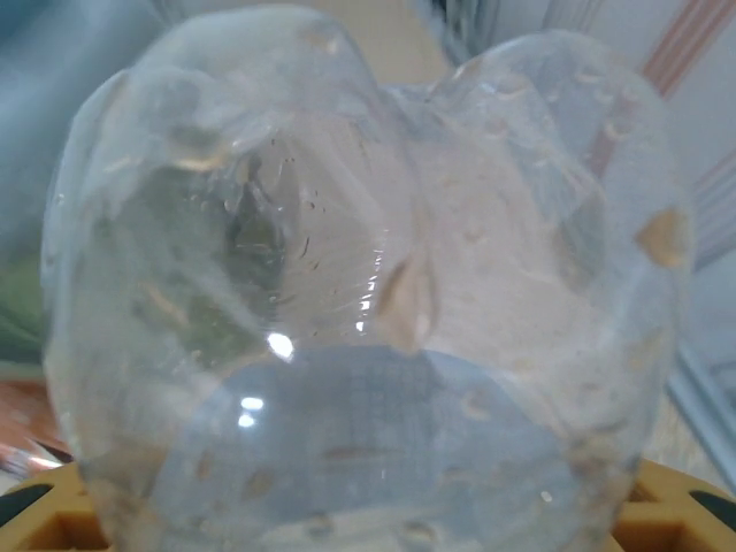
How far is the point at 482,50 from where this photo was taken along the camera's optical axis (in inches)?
19.87

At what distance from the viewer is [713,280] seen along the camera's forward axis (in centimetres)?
32.7

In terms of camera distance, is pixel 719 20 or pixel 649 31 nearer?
pixel 719 20

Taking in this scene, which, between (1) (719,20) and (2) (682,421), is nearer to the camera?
(1) (719,20)

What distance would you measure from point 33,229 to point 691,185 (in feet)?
1.533

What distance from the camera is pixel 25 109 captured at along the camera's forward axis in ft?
0.921

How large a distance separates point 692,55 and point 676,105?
33 millimetres

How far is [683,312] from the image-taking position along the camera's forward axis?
0.362 metres

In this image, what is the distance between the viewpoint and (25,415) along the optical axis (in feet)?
0.965

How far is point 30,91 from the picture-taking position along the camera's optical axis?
27.6 centimetres

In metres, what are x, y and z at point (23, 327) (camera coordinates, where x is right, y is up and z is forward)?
(-0.242, -0.038, 0.318)

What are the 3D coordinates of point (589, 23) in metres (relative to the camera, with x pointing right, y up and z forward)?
(0.173, 0.193, 0.347)

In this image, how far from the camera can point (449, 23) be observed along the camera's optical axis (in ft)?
1.644

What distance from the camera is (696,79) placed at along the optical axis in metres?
0.281

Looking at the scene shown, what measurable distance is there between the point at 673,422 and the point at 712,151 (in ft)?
0.610

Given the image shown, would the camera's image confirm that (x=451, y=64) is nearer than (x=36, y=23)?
No

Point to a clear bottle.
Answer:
(368, 299)

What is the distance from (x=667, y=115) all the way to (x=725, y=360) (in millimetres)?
191
